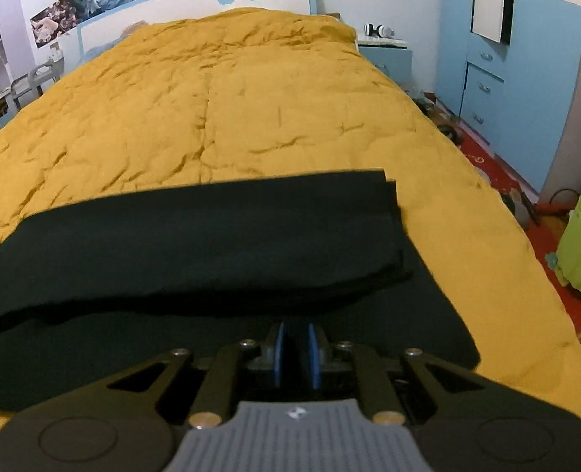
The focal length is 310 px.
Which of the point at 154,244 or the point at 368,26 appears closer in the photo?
the point at 154,244

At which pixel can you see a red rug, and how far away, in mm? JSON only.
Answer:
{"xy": [541, 242], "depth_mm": 919}

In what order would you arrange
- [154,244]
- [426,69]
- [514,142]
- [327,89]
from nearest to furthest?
[154,244] < [327,89] < [514,142] < [426,69]

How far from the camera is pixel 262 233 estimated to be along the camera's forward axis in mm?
200

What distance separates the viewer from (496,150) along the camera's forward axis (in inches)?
51.23

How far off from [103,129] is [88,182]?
268mm

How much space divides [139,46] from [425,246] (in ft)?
5.200

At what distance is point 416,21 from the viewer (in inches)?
60.94

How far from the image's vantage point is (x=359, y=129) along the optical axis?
1.258ft

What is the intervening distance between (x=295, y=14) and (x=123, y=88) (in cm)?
83.1

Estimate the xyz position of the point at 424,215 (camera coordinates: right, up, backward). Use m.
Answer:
(0.112, 0.018, -0.246)

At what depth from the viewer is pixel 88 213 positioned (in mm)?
250

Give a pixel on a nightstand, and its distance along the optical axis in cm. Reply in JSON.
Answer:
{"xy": [390, 59], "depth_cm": 139.8}

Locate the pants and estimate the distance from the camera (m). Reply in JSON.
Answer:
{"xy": [202, 234], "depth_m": 0.207}

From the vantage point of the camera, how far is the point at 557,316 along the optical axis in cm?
16.0

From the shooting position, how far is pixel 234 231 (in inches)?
8.03

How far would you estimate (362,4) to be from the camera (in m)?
1.499

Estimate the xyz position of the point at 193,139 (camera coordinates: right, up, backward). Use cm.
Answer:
(-13.8, 13.9, -41.8)

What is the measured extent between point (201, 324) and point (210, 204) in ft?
0.344

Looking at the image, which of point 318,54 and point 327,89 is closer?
point 327,89

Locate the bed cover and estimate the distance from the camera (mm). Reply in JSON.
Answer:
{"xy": [218, 113], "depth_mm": 489}
